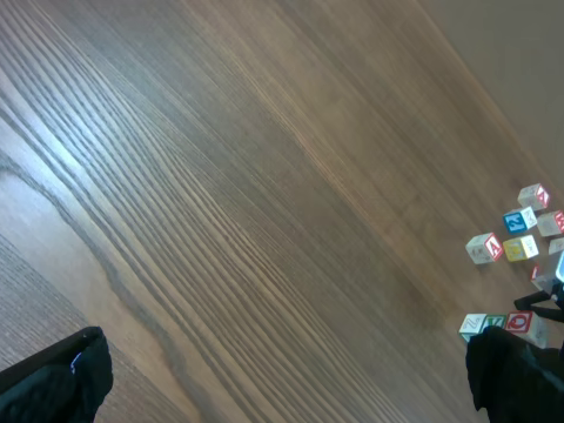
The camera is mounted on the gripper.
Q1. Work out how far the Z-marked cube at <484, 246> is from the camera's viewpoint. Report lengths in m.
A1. roughly 0.499 metres

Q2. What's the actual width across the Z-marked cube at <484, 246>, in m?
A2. roughly 0.040 metres

